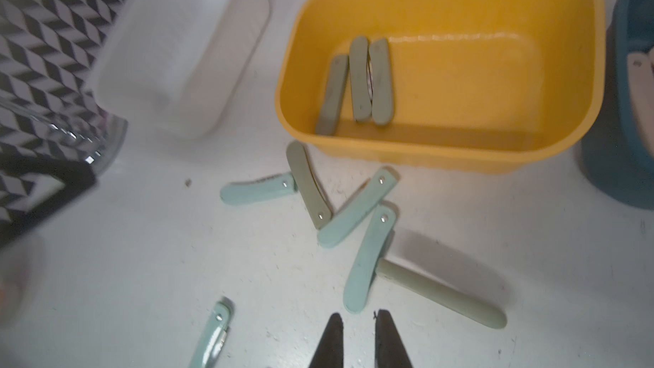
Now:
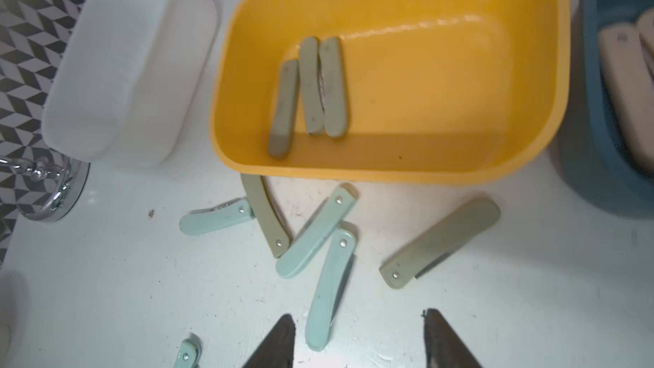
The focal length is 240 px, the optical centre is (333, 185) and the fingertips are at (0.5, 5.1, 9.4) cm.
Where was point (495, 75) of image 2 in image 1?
[528, 85]
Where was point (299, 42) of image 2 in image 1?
[350, 40]
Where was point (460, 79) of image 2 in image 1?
[496, 85]
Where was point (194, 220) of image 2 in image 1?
[235, 191]
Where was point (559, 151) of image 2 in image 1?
[583, 152]
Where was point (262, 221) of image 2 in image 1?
[305, 194]
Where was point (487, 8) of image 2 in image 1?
[524, 28]
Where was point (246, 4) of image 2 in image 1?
out of view
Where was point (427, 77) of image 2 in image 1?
[467, 81]
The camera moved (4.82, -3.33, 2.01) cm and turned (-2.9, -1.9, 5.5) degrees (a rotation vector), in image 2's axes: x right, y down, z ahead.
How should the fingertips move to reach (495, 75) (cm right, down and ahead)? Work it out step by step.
Same point in image 1: (528, 85)
Lens distortion: small
Without the rotation = (528, 85) rotated by (2.9, 1.9, -5.5) degrees = (535, 48)
Parallax in x = 535 - 495 = 40 px
Pixels from centre = 535 - 333 = 202 px
Depth = (focal length * move right - pixels from centre * move ahead) / parallax = (240 * 4.82 - 202 * 2.01) / 40 = (1156.8 - 406.02) / 40 = 750.78 / 40 = 18.8 cm
Right of the camera: about 12.7 cm
Down from the camera: about -8.1 cm
From the fingertips = (right, down, depth) - fingertips = (12.7, -8.1, 18.8) - (0.5, 5.1, 9.4) = (12.2, -13.2, 9.4) cm
Between the fingers? no
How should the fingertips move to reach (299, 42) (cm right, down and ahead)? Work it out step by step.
Same point in image 1: (350, 40)
Lens distortion: small
Without the rotation = (350, 40) rotated by (2.9, 1.9, -5.5) degrees = (344, 21)
Parallax in x = 344 - 299 = 45 px
Pixels from centre = 344 - 333 = 11 px
Depth = (focal length * move right - pixels from centre * move ahead) / parallax = (240 * 4.82 - 11 * 2.01) / 45 = (1156.8 - 22.11) / 45 = 1134.69 / 45 = 25.2 cm
Right of the camera: about -3.6 cm
Down from the camera: about -14.1 cm
From the fingertips = (right, down, depth) - fingertips = (-3.6, -14.1, 25.2) - (0.5, 5.1, 9.4) = (-4.1, -19.2, 15.8) cm
Between the fingers? no
